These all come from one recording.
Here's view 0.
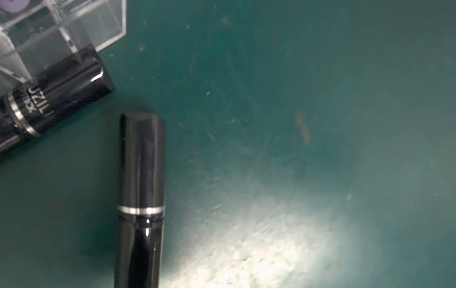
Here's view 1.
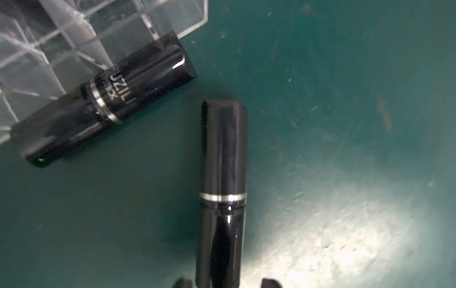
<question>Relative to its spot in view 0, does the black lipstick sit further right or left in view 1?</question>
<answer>Right</answer>
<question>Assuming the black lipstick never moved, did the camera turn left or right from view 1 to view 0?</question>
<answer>Right</answer>
